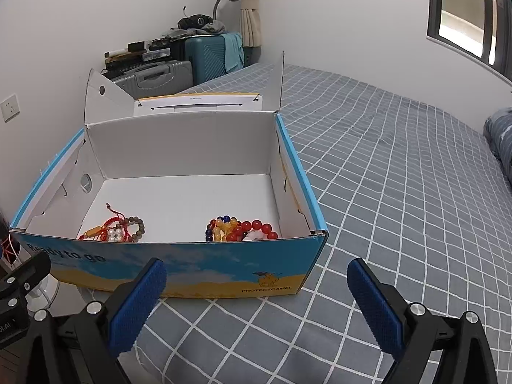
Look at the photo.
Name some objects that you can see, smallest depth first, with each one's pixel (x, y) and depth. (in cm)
- colorful bead bracelet: [115, 229]; 27.9 cm
- colorful bead bracelet: [225, 228]; 29.2 cm
- blue cardboard box: [176, 164]; 36.9 cm
- grey suitcase: [172, 77]; 86.2 cm
- teal suitcase: [206, 54]; 93.9 cm
- teal towel: [234, 55]; 108.5 cm

